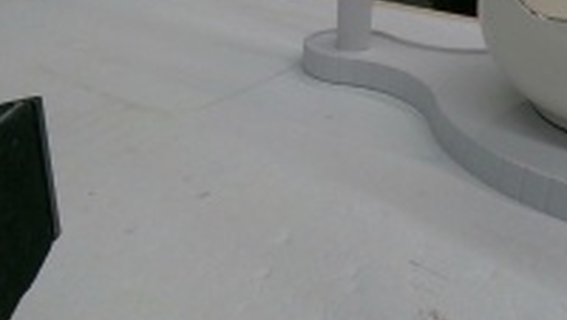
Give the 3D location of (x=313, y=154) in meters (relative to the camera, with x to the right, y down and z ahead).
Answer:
(0.013, -0.003, 0.272)

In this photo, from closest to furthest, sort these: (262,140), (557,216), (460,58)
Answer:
1. (557,216)
2. (262,140)
3. (460,58)

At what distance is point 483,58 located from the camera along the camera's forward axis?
1.108 feet

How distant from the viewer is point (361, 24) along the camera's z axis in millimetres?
343

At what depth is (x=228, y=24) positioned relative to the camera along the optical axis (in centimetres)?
43.9

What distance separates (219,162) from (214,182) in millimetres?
16

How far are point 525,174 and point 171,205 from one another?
0.135 m

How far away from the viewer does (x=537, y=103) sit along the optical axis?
0.835 feet

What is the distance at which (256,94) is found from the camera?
329mm

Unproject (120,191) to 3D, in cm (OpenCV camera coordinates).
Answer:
(-6.5, 1.2, 24.7)

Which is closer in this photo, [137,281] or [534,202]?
[137,281]

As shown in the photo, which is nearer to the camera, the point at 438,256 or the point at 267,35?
the point at 438,256

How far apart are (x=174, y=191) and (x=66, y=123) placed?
0.088 m

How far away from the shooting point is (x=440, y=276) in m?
0.203

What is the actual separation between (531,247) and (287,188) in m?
0.091

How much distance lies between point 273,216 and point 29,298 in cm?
8.6

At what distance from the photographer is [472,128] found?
26.3cm

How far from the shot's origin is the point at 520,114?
0.272 meters

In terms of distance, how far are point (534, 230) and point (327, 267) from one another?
3.01 inches

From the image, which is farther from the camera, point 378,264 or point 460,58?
point 460,58

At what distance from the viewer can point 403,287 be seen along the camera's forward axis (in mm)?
199

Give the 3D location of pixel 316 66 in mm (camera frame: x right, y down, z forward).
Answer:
(19, -53, 347)

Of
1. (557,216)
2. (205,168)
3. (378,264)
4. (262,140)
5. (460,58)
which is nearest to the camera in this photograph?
(378,264)
